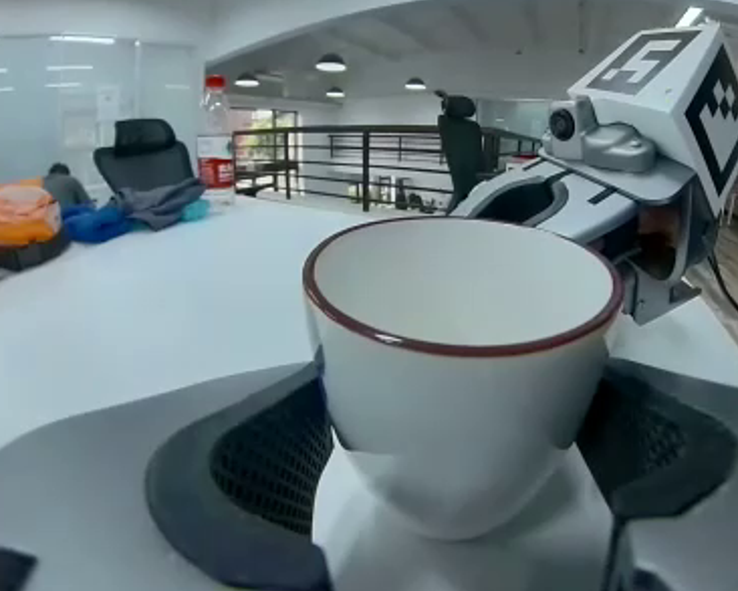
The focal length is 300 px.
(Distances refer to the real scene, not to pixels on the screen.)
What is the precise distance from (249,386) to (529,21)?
487.2 cm

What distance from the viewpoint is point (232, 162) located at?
516 millimetres

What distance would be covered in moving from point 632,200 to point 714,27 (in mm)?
100

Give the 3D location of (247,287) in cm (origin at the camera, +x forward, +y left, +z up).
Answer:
(29.3, 11.4, 0.5)

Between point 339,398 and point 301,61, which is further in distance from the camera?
point 301,61

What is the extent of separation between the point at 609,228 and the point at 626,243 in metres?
0.029

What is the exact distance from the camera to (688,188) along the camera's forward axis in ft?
0.247

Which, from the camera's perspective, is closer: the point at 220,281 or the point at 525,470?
the point at 525,470

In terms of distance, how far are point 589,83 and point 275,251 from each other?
1.150ft

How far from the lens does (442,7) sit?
1.869 meters

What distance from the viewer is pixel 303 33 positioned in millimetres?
2738

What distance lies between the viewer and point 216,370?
0.657 feet

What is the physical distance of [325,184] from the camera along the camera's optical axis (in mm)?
4029

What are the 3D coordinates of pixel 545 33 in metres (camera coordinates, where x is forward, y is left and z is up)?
(2.753, -2.345, 3.706)

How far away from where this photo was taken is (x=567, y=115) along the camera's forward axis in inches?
4.60

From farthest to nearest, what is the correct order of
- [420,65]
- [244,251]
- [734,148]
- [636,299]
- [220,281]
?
[420,65] → [244,251] → [220,281] → [636,299] → [734,148]

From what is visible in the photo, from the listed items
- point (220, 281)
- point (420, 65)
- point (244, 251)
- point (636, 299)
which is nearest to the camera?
point (636, 299)

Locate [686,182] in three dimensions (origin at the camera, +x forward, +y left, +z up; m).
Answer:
(0.073, -0.126, 0.039)

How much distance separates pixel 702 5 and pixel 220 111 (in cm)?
307.1

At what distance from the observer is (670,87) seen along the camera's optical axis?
0.063 meters

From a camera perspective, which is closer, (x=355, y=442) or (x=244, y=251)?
(x=355, y=442)

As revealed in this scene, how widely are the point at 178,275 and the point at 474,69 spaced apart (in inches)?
197.22

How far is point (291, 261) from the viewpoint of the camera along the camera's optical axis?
0.341 meters
